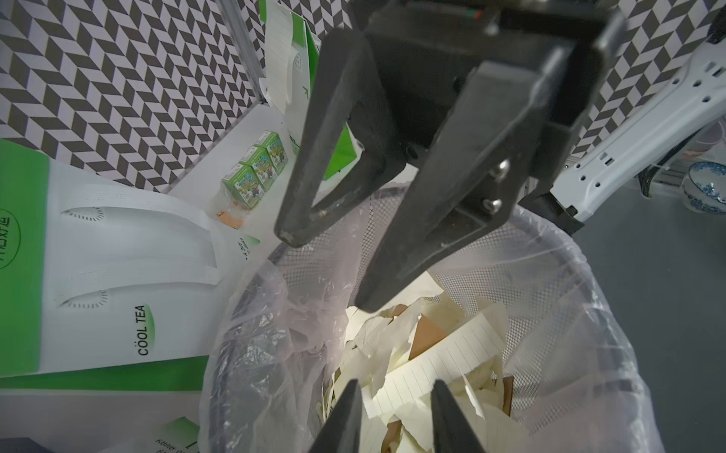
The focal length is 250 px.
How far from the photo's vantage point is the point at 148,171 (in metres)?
0.521

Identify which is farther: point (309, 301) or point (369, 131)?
point (309, 301)

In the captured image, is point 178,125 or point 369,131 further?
point 178,125

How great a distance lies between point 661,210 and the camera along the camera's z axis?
0.513 metres

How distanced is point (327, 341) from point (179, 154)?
59.5cm

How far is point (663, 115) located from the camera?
269 mm

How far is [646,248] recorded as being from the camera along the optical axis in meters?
0.471

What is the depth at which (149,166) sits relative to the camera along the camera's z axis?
0.521 m

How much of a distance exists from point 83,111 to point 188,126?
16.7cm

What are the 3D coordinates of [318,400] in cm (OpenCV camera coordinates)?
(-5.8, 13.0, 22.3)

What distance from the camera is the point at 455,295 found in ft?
0.872

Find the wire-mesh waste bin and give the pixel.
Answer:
(550, 282)

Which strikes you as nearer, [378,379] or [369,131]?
[369,131]

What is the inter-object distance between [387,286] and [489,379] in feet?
0.690

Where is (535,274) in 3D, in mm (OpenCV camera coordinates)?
(116, 22, 197)

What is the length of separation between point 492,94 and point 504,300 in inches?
7.90

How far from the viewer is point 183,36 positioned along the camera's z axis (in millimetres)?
513

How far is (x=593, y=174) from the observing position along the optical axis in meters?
0.309
